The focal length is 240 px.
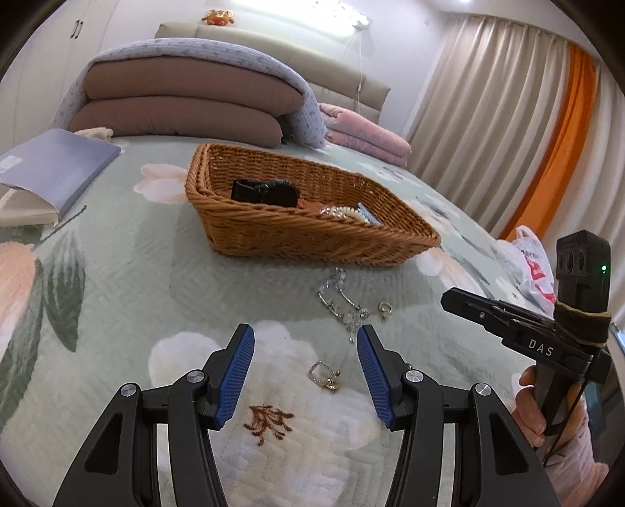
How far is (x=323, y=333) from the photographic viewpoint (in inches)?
7.15

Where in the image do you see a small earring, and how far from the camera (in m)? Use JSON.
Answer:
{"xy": [384, 310], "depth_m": 0.227}

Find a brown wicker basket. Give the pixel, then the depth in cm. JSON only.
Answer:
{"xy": [312, 241], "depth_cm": 21.1}

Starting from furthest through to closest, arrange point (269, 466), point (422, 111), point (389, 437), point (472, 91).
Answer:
point (422, 111)
point (472, 91)
point (389, 437)
point (269, 466)

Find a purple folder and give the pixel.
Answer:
(54, 171)

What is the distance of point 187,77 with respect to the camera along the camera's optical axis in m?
0.396

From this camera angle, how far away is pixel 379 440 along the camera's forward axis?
122 millimetres

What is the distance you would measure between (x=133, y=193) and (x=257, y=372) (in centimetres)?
26.7

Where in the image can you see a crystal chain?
(340,300)

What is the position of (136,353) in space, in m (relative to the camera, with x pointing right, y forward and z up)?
(-0.105, 0.113, -0.053)

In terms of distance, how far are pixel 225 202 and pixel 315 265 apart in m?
0.118

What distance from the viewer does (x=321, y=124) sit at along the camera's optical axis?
27.45 inches

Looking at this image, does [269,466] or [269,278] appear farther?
[269,278]

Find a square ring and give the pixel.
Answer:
(318,370)

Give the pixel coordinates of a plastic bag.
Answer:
[531, 265]

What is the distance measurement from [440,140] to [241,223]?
2226 millimetres

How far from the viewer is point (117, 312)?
0.127 metres

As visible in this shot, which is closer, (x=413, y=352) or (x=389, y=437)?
(x=389, y=437)

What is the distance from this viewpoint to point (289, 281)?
21.2cm

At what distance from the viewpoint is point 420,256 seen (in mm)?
357

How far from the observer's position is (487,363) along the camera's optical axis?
8.34 inches

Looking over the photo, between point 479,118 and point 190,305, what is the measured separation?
7.202 feet

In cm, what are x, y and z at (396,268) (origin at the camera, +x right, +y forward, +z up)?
(11.7, 30.5, -0.1)
